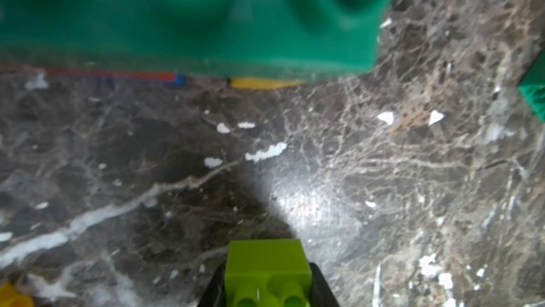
Input: what's the in-plane offset to the lime lego brick at (268, 272) from the tool tip's line
Output: Right: 0.1 in, then up: 0.7 in.
